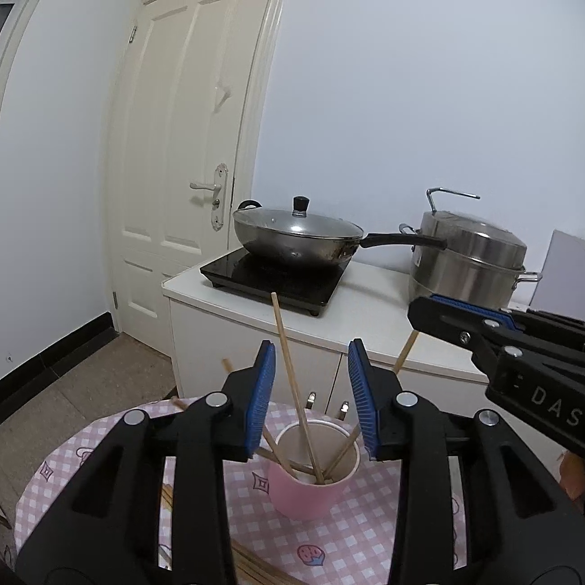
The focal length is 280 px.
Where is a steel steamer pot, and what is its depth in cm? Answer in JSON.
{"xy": [467, 261], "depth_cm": 50.2}
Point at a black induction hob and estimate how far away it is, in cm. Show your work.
Pixel: (274, 279)
Edges: (200, 270), (334, 291)
Span in pixels = sqrt((334 - 200)^2 + (291 - 270)^2) = 136 px
True span: about 28.3 cm
Distance = focal length * true span / span in pixels = 280 * 28.3 / 136 = 58.3 cm
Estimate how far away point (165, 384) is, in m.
1.19
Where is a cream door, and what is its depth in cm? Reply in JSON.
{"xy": [184, 158], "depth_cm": 96.7}
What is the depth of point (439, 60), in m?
0.62
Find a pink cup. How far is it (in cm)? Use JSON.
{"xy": [310, 493], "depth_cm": 18.9}
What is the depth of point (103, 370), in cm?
112.7
